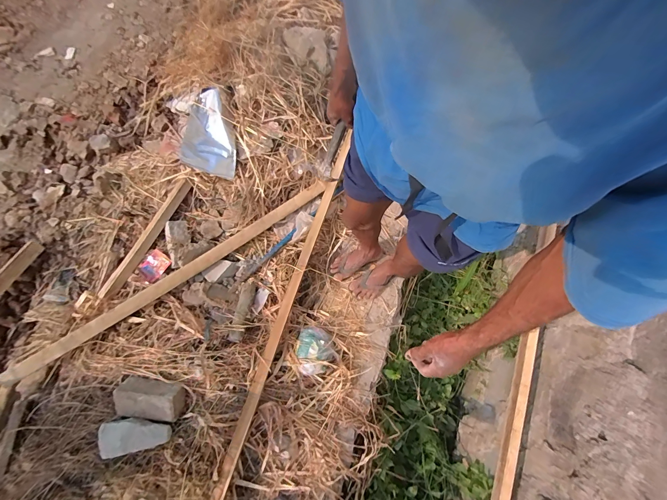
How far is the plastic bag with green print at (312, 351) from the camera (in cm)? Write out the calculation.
Edges: (313, 326), (313, 375)
Physical span ≈ 18.6 cm
Span in the image = 375 − 326 = 49 px
Focal length ≈ 310 px
Depth = focal length × physical span / span in the image = 310 × 18.6 / 49 = 117.7 cm
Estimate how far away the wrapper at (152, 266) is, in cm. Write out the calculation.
Edges: (165, 254), (144, 282)
Physical span ≈ 14.5 cm
Span in the image = √((165 − 144)² + (282 − 254)²) = 35 px
Depth = focal length × physical span / span in the image = 310 × 14.5 / 35 = 128.4 cm
